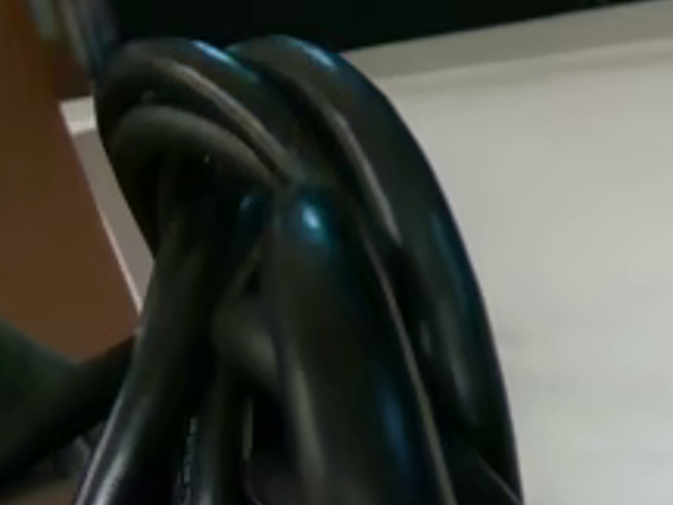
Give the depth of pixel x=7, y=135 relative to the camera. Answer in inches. 42.5
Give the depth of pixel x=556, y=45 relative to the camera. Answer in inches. 25.3
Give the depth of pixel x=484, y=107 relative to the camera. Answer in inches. 27.2
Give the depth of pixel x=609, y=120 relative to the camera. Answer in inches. 24.3
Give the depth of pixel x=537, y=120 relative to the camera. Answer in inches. 26.0
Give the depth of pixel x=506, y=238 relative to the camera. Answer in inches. 28.4
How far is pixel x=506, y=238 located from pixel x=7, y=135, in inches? 22.6
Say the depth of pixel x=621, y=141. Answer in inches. 24.3
